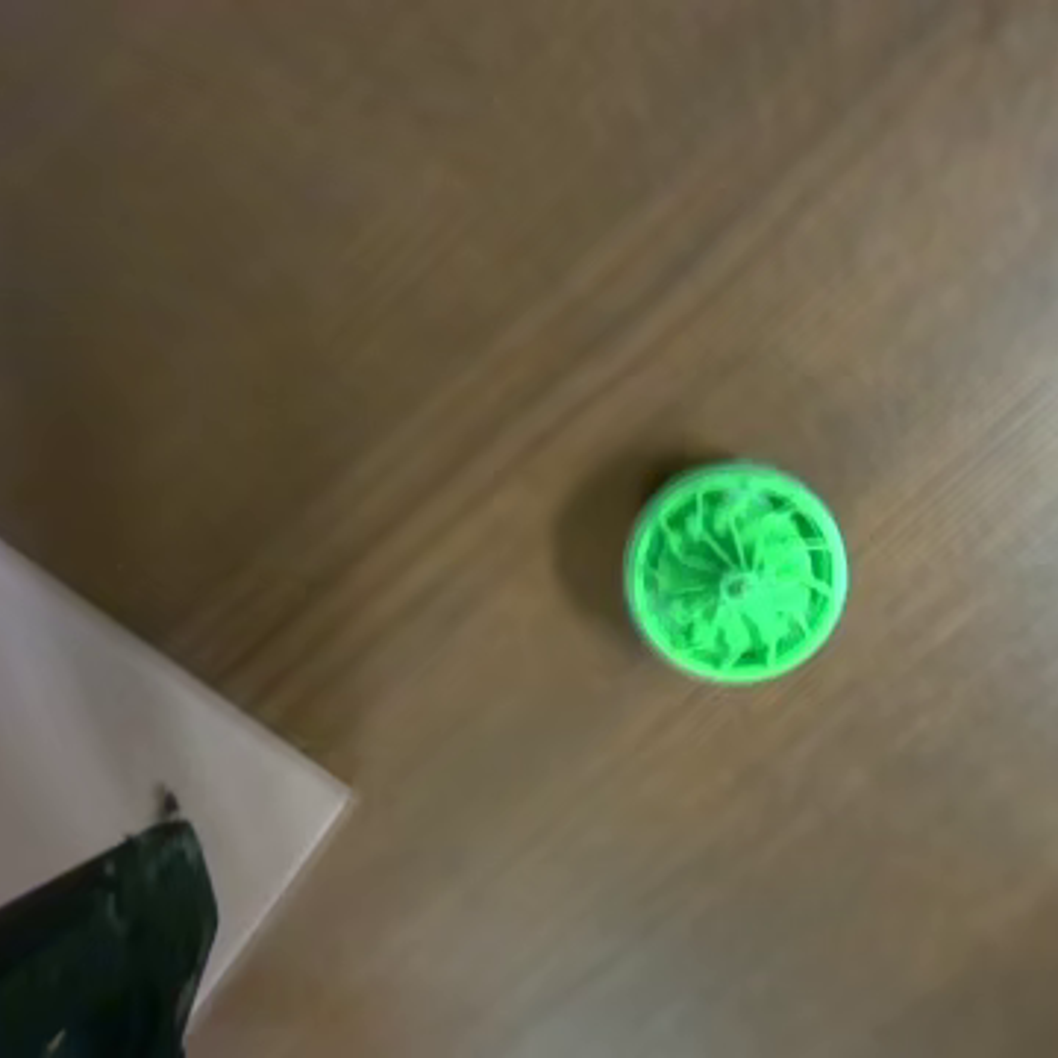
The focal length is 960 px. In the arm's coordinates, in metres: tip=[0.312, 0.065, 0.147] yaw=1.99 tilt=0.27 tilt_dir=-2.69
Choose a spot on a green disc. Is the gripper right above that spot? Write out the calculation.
Green disc: pixel (739, 574)
Going straight down, the gripper lands at: (679, 592)
Offset right in the picture: about 0.014 m
Offset up in the picture: about 0.006 m
Picture right, in the arm's axes = (cos(yaw), sin(yaw)) = (cos(1.99), sin(1.99)) = (-0.407, 0.913)
Picture up, in the arm's axes = (-sin(yaw), cos(yaw)) = (-0.913, -0.407)
Move = offset right * picture right + offset up * picture up = 0.014 * (-0.407, 0.913) + 0.006 * (-0.913, -0.407) = (-0.011, 0.010) m
Goal = tip + move = (0.312, 0.065) + (-0.011, 0.010) = (0.301, 0.075) m
Distance to move = sqrt((-0.011)^2 + 0.010^2) = 0.015 m
Lined up (within 0.02 m)? 0.015 < 0.02, so yes
